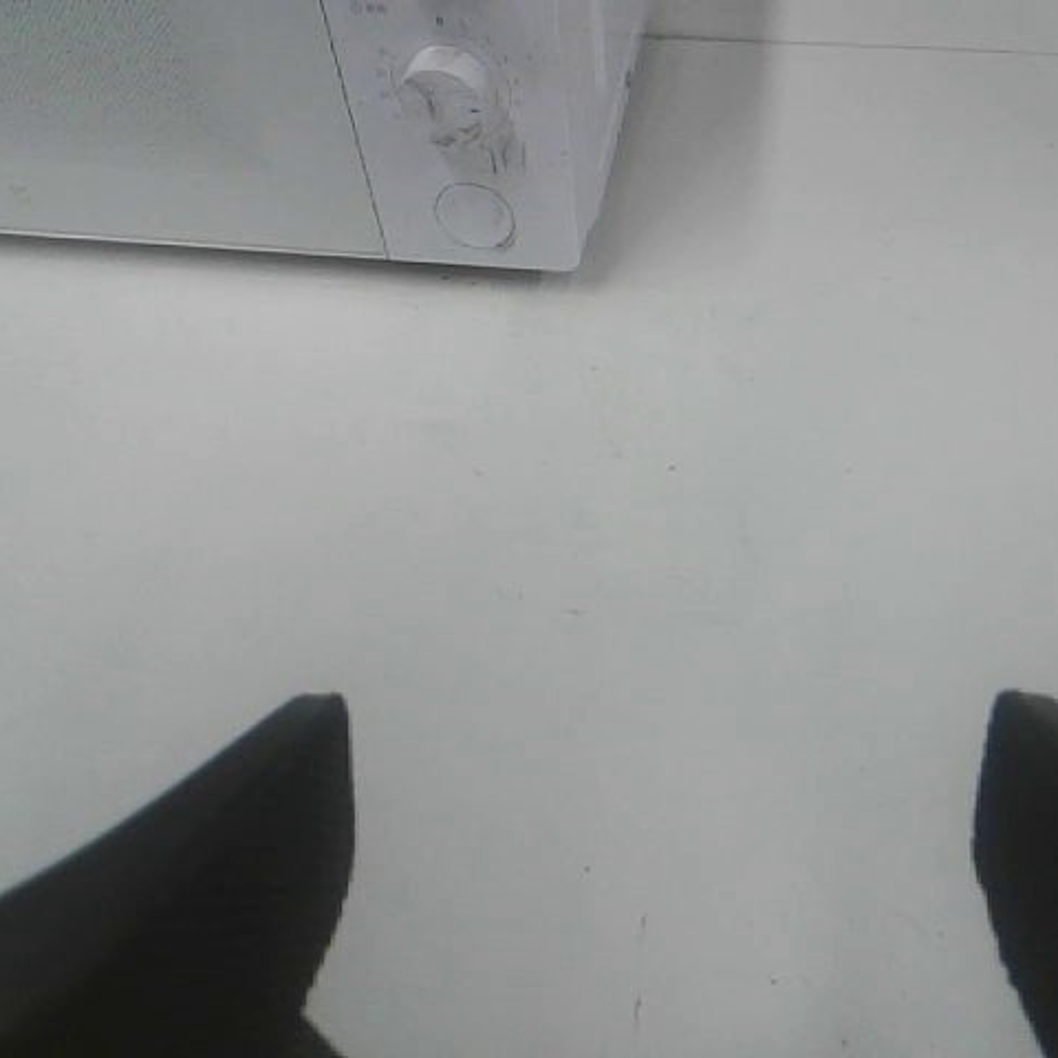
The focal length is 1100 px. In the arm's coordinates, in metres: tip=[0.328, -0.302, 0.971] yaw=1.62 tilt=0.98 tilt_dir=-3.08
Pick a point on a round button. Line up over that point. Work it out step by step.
Round button: at (477, 219)
Where the gripper would land: below the picture
Offset right in the picture ~ -0.082 m
Offset up in the picture ~ 0.345 m
Picture right, in the arm's axes = (cos(yaw), sin(yaw)) = (cos(1.62), sin(1.62)) = (-0.049, 0.999)
Picture up, in the arm's axes = (-sin(yaw), cos(yaw)) = (-0.999, -0.049)
Move = offset right * picture right + offset up * picture up = -0.082 * (-0.049, 0.999) + 0.345 * (-0.999, -0.049) = (-0.341, -0.099) m
Goal = tip + move = (0.328, -0.302) + (-0.341, -0.099) = (-0.013, -0.401) m
Length of the move = sqrt((-0.341)**2 + (-0.099)**2) = 0.355 m
Lined up before the move (within 0.02 m)? 0.355 >= 0.02, so no
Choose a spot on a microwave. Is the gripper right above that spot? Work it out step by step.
Microwave: at (393, 131)
Where the gripper would land: below the picture
Offset right in the picture ~ -0.112 m
Offset up in the picture ~ 0.353 m
Picture right, in the arm's axes = (cos(yaw), sin(yaw)) = (cos(1.62), sin(1.62)) = (-0.049, 0.999)
Picture up, in the arm's axes = (-sin(yaw), cos(yaw)) = (-0.999, -0.049)
Move = offset right * picture right + offset up * picture up = -0.112 * (-0.049, 0.999) + 0.353 * (-0.999, -0.049) = (-0.347, -0.129) m
Goal = tip + move = (0.328, -0.302) + (-0.347, -0.129) = (-0.019, -0.431) m
Length of the move = sqrt((-0.347)**2 + (-0.129)**2) = 0.370 m
Lined up (within 0.02 m)? 0.370 >= 0.02, so no
